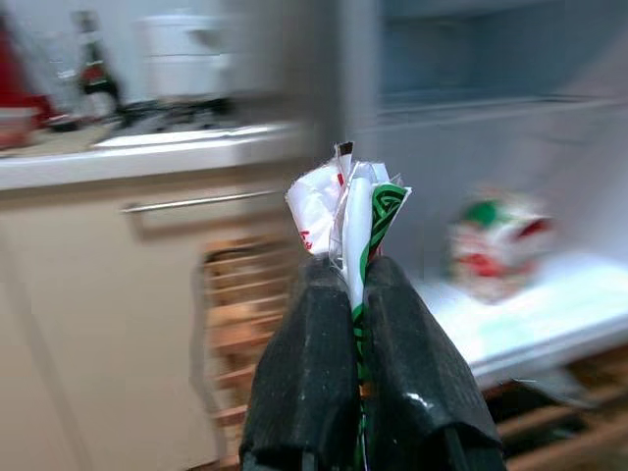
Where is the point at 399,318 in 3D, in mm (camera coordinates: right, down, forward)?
(14, 14, 67)

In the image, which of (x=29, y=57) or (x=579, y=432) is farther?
(x=29, y=57)

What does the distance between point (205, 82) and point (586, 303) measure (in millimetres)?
836

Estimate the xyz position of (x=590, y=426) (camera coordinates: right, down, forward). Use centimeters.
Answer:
(23.0, 16.0, 33.5)

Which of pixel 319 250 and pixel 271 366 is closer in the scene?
pixel 271 366

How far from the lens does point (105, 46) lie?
0.945 meters

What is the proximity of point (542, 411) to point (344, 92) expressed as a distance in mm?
323

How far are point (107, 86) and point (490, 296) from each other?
0.900 metres

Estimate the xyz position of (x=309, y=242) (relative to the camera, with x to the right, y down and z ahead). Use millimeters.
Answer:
(-2, 2, 95)

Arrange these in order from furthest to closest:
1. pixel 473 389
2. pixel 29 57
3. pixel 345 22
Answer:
pixel 29 57 → pixel 345 22 → pixel 473 389

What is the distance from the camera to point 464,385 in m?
0.061

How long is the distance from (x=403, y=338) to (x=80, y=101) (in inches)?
42.77

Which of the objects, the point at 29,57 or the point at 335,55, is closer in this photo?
the point at 335,55

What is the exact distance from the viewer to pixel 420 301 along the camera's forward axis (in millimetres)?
72

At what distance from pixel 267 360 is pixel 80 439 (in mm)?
895

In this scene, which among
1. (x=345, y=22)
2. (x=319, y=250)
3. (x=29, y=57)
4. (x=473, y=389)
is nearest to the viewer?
(x=473, y=389)

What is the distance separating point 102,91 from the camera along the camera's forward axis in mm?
893

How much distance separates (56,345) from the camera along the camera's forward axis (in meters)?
0.668

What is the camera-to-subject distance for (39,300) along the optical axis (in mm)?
631

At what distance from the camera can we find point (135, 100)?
0.926 m

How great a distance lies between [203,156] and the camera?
624 millimetres

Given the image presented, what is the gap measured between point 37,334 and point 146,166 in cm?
33.5

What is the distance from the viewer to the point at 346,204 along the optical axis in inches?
3.55
